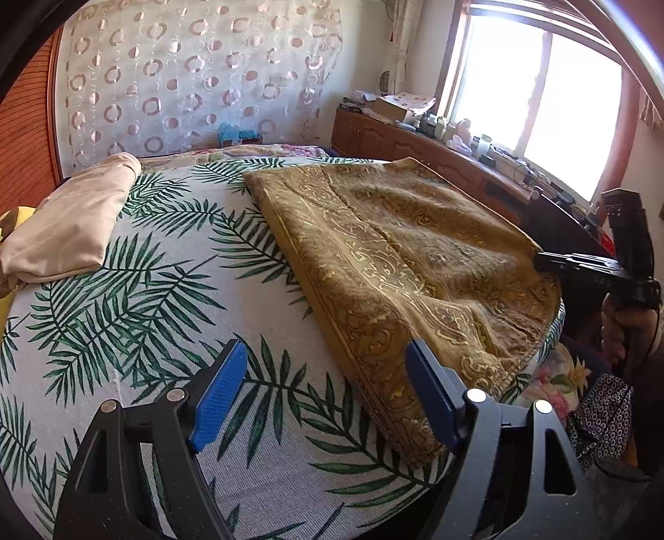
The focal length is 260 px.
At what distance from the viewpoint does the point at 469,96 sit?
133.6 centimetres

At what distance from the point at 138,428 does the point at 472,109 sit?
2.195m

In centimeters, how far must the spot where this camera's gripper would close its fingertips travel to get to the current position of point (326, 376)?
3.0

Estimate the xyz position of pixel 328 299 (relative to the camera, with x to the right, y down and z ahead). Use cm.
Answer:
(0.1, 1.3, 16.9)

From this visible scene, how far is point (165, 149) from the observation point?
1.476m

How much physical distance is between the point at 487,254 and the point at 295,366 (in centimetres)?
21.9

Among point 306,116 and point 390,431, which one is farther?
point 306,116

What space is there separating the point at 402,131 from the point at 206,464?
183.7cm

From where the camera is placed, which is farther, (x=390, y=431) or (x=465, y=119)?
(x=465, y=119)

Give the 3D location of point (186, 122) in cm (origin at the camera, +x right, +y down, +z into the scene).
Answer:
(-104.1, -116.7, 143.7)

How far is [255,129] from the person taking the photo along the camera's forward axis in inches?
68.63

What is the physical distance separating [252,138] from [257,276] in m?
1.860

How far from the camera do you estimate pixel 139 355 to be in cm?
12.7

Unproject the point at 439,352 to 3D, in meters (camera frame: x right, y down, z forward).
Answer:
(0.066, 0.043, 0.135)

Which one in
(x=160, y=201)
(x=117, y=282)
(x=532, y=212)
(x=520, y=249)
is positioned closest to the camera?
(x=117, y=282)

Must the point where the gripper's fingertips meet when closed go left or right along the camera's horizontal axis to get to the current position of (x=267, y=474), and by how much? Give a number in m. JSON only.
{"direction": "left", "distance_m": 0.029}

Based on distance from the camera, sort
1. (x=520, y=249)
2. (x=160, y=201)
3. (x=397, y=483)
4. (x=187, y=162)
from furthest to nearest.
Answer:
(x=187, y=162)
(x=160, y=201)
(x=520, y=249)
(x=397, y=483)

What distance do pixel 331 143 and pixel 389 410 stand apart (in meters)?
2.418

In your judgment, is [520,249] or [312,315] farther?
[520,249]

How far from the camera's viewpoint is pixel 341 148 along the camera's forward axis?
205.5 centimetres

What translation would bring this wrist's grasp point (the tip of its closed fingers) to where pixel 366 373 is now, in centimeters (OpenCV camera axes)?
(2.3, 1.9, 0.8)

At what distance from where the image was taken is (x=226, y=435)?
0.358 ft

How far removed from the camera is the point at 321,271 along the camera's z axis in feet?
0.586

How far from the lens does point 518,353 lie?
0.147 meters

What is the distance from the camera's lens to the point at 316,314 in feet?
0.576

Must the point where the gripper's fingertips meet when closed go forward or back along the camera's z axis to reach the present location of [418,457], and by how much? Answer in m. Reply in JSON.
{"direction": "back", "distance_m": 0.027}
